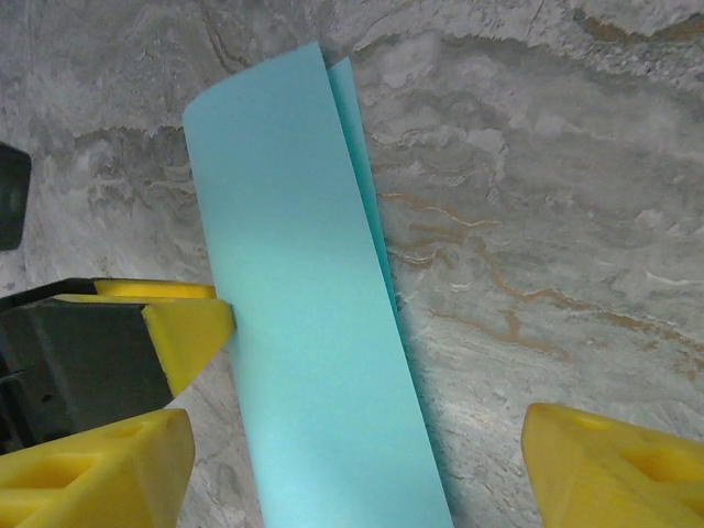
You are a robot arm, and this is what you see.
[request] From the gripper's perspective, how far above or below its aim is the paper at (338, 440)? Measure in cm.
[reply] down: 6.8
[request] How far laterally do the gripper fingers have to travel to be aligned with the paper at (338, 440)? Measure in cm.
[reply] left: 0.7
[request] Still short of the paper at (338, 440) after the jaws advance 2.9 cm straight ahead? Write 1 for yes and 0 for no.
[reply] 1
